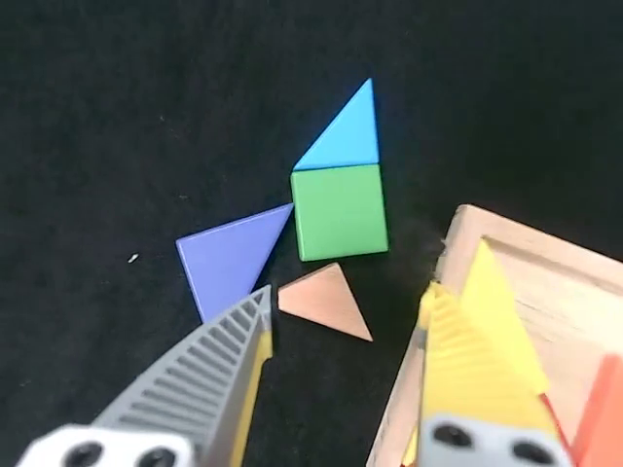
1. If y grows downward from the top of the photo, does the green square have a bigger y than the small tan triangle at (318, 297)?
no
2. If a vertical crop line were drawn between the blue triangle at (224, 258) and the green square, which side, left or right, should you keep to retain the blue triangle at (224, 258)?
left
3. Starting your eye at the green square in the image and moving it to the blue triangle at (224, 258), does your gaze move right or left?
left
